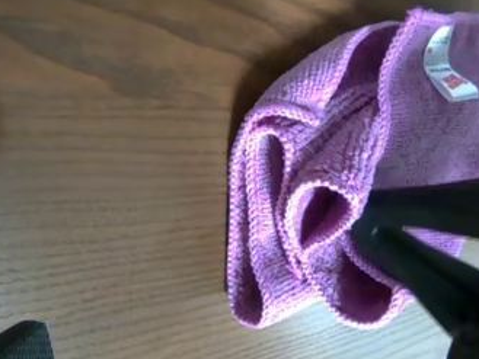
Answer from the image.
Operator: Side offset from my fingertips to the white label at column 444, row 66? Answer "n/a" if you can't see it.
Robot: 8.9cm right.
